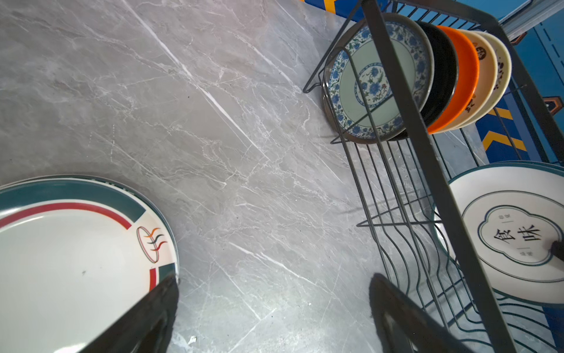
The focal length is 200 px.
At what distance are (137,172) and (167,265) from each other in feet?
0.336

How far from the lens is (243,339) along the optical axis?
8.40 inches

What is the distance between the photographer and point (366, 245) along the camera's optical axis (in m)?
0.303

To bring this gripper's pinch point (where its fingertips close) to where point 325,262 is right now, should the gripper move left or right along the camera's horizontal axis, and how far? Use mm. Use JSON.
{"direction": "right", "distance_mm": 69}

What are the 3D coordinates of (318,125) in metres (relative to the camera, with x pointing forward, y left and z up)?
(0.330, -0.073, 0.074)

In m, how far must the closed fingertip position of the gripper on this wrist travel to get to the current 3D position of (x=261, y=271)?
0.156

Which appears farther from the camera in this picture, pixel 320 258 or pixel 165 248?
pixel 320 258

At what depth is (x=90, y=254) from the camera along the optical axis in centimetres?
16.5

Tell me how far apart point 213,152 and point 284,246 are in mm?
146

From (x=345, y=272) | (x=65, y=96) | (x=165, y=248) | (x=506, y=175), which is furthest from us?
(x=506, y=175)

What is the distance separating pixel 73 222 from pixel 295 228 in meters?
0.225

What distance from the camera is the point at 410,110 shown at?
17.1 cm

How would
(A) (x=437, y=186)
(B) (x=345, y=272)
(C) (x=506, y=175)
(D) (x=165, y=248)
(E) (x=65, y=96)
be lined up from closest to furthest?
1. (A) (x=437, y=186)
2. (D) (x=165, y=248)
3. (E) (x=65, y=96)
4. (B) (x=345, y=272)
5. (C) (x=506, y=175)

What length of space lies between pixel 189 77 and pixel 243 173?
0.144 m

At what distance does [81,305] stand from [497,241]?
539mm

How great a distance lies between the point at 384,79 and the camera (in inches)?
10.31

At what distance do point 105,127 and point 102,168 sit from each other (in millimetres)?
45

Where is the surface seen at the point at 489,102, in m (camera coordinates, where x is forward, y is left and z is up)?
(0.306, -0.333, 0.102)

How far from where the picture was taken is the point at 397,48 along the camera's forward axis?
0.236m

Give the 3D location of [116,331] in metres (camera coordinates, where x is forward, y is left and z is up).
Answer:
(0.061, 0.049, -0.046)

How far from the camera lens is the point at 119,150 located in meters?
0.217

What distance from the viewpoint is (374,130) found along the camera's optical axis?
27.5 cm

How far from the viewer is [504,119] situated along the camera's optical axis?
534 millimetres

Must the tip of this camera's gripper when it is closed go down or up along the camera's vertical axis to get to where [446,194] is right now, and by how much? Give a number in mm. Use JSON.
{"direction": "up", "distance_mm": 35}

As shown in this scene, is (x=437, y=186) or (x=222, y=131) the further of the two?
(x=222, y=131)

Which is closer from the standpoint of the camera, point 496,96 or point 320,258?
point 320,258

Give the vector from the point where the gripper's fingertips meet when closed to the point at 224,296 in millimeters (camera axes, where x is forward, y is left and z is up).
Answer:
(123, 54, -76)
